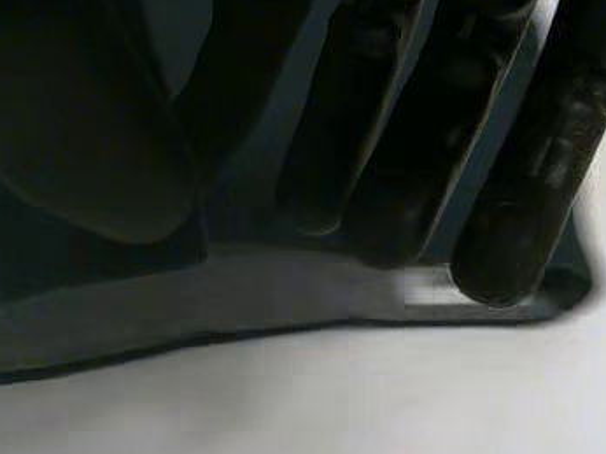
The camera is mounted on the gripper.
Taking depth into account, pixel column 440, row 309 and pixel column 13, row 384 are 17 cm apart.
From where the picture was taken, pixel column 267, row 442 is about 23 cm away.
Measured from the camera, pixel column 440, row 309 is 28 cm away.
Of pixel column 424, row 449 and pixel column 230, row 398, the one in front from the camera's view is pixel column 230, row 398.
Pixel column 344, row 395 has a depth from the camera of 25 cm.
